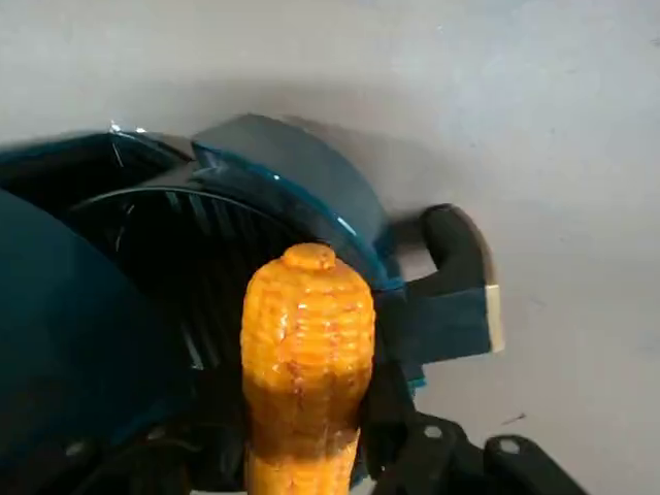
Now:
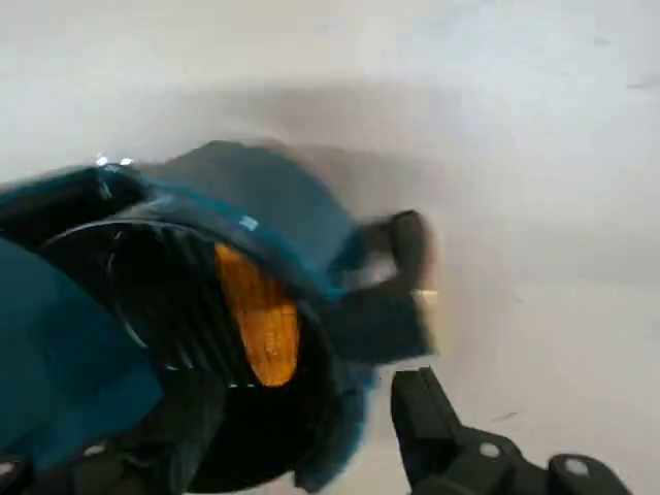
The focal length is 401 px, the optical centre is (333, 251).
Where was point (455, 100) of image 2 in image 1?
[499, 94]
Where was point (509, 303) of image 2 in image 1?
[530, 305]
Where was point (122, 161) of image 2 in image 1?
[136, 129]
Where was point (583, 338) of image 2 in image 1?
[597, 344]
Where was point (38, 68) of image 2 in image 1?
[48, 19]
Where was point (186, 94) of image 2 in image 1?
[214, 63]
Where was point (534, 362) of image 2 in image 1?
[547, 366]
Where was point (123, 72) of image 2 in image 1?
[146, 33]
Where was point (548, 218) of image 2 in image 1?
[578, 221]
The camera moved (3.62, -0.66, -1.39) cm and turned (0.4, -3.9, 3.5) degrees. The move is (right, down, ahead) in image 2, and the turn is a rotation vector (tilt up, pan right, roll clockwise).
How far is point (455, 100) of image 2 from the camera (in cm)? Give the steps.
In image 1: (499, 94)
Lens distortion: small
Without the rotation = (499, 94) rotated by (-0.4, 3.9, -3.5) degrees = (521, 82)
Shift in x = 521 − 455 = 66 px
Pixels from centre = 521 − 333 = 188 px
Depth = (focal length × move right − pixels from centre × move ahead) ÷ shift = (401 × 3.62 − 188 × (-1.39)) ÷ 66 = (1451.62 − (-261.32)) ÷ 66 = 1712.94 ÷ 66 = 26.0 cm
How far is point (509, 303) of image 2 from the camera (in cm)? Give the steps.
In image 1: (530, 305)
Lens distortion: small
Without the rotation = (530, 305) rotated by (-0.4, 3.9, -3.5) degrees = (568, 296)
Shift in x = 568 − 509 = 59 px
Pixels from centre = 568 − 333 = 235 px
Depth = (focal length × move right − pixels from centre × move ahead) ÷ shift = (401 × 3.62 − 235 × (-1.39)) ÷ 59 = (1451.62 − (-326.65)) ÷ 59 = 1778.27 ÷ 59 = 30.1 cm
